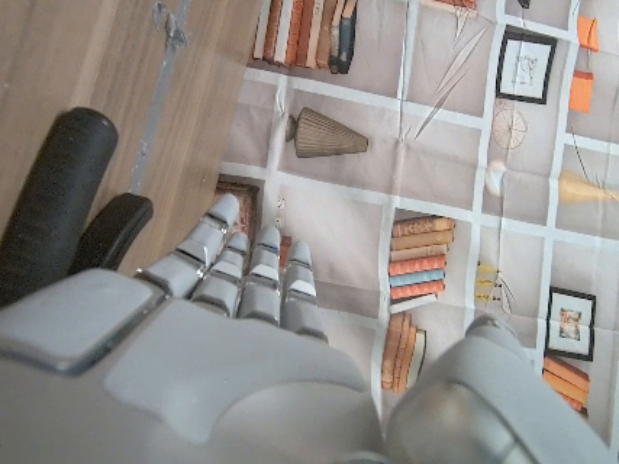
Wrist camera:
Input: How far is the black handles at (51, 208) from me, looking through this camera?
Output: around 13.1 centimeters
Input: How far is the point at (161, 64) from me, looking through this camera?
Output: around 22.8 centimeters
Input: How far is the point at (564, 251) from me, looking through this camera?
Output: around 56.4 centimeters
Input: How far is the point at (358, 18) from me, looking through this camera?
Output: around 53.7 centimeters
Input: How far is the point at (538, 319) from me, looking through this camera?
Output: around 55.4 centimeters
